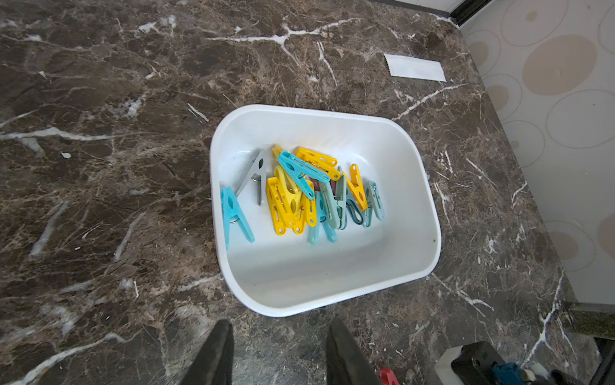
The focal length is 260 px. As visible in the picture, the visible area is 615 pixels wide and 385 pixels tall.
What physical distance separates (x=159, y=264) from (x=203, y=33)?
243mm

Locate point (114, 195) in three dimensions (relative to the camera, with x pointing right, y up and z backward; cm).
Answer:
(-16.5, -0.2, -20.3)

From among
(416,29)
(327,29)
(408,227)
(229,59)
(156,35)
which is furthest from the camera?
(416,29)

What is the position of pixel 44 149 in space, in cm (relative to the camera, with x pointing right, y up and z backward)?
(-21.2, 3.2, -18.5)

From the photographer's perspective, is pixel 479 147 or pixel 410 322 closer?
pixel 410 322

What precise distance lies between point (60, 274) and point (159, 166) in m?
0.106

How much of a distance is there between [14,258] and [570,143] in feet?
2.835

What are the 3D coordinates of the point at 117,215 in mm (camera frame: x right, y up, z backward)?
(-160, -18, -201)

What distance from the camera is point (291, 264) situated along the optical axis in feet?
0.888

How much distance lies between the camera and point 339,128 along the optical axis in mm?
290

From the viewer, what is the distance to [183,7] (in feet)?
0.919

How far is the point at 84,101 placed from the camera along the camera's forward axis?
0.679ft

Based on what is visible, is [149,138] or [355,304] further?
[355,304]

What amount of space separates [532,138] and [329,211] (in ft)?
1.964

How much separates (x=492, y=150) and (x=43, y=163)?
67.9cm

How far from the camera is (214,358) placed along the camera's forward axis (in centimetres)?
7.2

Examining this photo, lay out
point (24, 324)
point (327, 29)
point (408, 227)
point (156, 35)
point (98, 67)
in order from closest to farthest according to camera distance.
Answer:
1. point (24, 324)
2. point (98, 67)
3. point (156, 35)
4. point (408, 227)
5. point (327, 29)

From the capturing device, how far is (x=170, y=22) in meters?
0.267

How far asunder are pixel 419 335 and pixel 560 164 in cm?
52.1

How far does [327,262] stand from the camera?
11.56 inches

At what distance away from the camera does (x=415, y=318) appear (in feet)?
1.123

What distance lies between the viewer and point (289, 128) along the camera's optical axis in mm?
265

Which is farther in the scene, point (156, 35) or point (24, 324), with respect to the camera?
point (156, 35)
